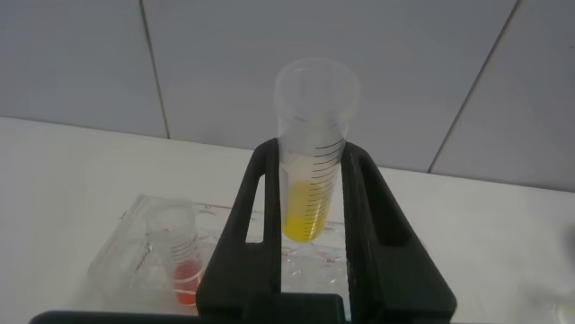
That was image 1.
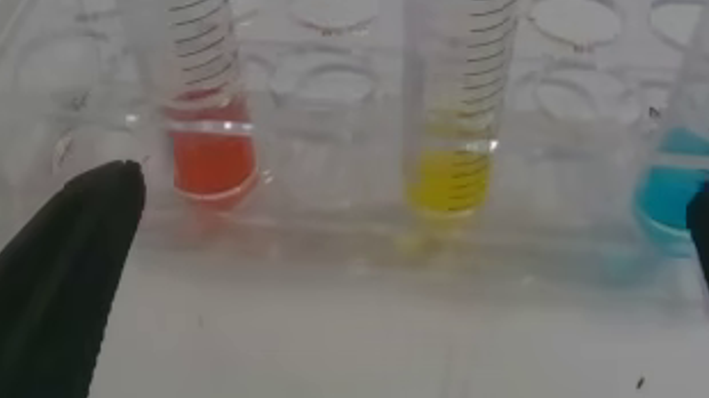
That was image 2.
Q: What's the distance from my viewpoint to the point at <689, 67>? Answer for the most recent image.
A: 19.6 cm.
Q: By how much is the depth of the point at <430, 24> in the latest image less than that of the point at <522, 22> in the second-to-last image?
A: 10.9 cm.
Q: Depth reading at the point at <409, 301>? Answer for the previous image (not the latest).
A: 6.5 cm.
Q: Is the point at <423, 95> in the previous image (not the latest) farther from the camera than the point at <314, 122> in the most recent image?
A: Yes.
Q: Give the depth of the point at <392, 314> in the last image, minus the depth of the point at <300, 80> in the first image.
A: 12.5 cm.
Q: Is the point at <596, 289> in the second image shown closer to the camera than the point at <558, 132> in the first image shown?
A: Yes.
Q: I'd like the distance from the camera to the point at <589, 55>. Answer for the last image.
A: 32.7 cm.
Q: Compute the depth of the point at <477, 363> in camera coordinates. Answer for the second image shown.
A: 22.9 cm.
